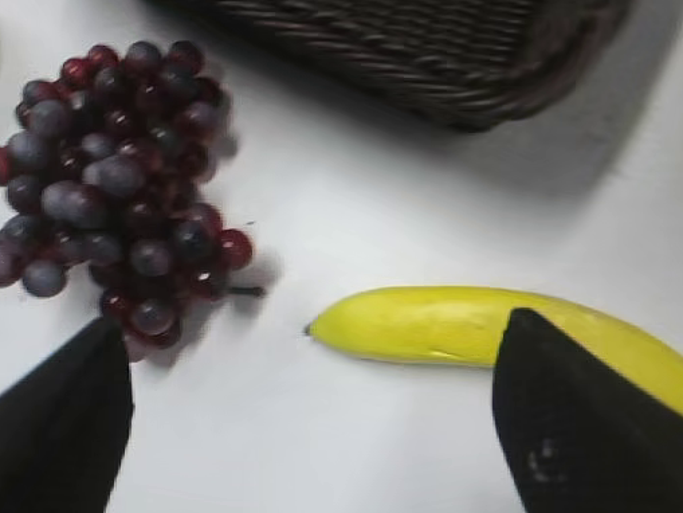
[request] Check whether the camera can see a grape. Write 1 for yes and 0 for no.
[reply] 1
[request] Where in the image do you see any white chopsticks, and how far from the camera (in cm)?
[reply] White chopsticks not found.
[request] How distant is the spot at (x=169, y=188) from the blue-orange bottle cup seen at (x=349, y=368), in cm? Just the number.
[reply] Can't see any blue-orange bottle cup.
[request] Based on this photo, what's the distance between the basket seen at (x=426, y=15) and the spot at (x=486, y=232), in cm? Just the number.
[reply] 10.6
